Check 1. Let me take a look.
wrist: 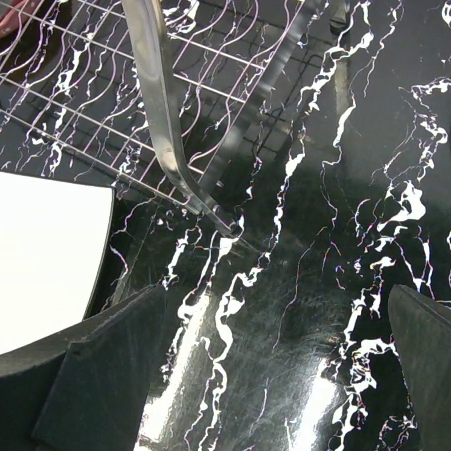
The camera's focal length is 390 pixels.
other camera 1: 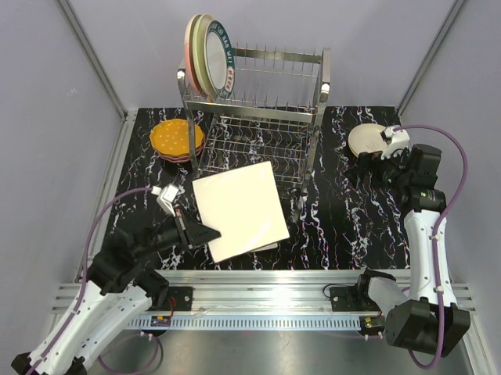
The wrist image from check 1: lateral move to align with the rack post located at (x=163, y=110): left by 6.7 centimeters
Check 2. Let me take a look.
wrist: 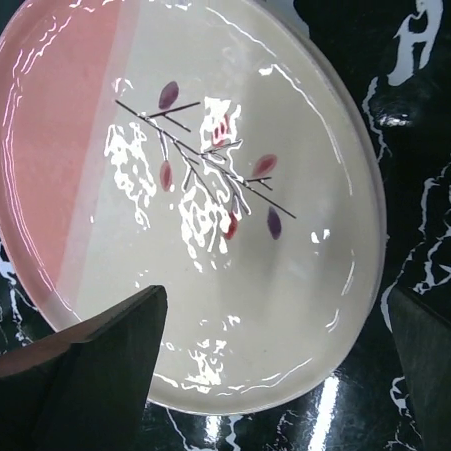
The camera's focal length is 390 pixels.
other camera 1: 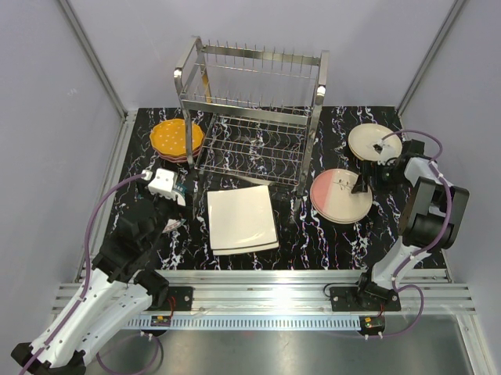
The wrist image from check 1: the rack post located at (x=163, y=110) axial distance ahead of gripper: 12.8 centimeters
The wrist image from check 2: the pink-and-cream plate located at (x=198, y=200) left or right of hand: left
